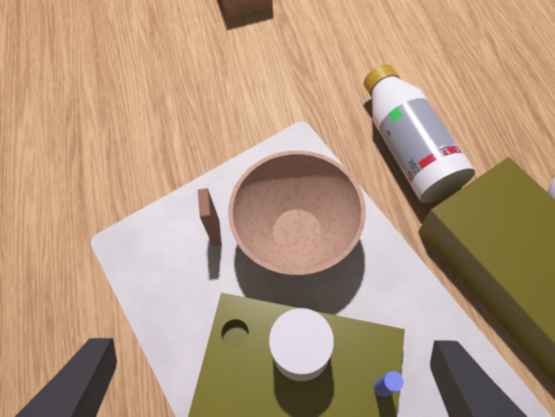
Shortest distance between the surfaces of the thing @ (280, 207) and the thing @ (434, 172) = 53 mm
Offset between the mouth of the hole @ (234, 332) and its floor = 9 mm
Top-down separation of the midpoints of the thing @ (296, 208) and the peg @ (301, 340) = 100 mm
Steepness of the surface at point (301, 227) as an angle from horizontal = 0 degrees
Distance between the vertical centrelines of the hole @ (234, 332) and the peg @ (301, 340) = 49 mm
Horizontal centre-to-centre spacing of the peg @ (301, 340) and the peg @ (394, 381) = 60 mm
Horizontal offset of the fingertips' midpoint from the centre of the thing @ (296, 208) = 134 mm
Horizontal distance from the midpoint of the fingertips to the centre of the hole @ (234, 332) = 61 mm
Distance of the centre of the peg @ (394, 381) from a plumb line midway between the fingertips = 64 mm
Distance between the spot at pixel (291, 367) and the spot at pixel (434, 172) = 186 mm
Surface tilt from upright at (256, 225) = 40 degrees
